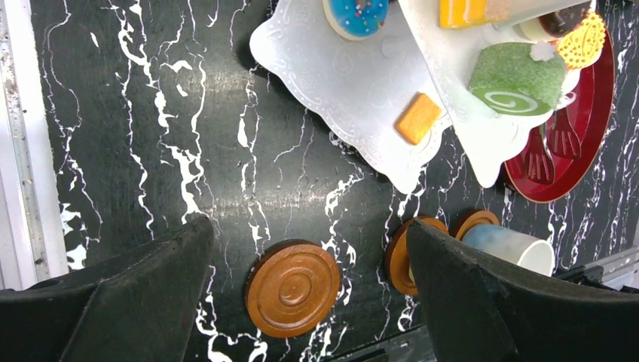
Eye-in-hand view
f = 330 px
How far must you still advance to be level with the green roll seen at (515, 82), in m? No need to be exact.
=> roughly 0.11 meters
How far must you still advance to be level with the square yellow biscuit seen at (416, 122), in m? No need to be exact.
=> roughly 0.22 meters
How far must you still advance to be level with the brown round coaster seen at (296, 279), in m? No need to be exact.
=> roughly 0.07 meters
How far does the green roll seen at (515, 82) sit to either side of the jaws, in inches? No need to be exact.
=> right: 6 inches
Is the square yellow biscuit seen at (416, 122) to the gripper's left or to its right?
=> right
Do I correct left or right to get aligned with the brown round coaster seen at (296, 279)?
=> left
